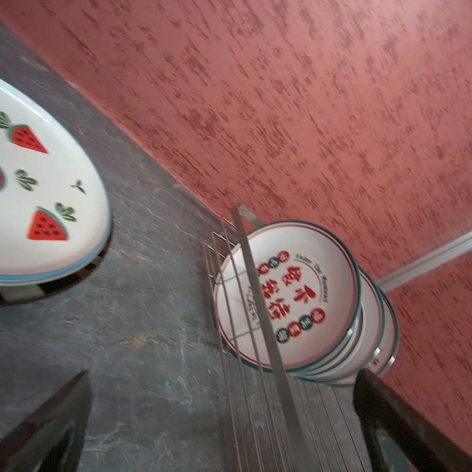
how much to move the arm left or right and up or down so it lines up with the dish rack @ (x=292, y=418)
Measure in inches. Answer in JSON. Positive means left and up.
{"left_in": -2.4, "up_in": -5.8}
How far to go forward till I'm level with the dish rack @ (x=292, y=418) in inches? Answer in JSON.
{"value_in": 3.0}
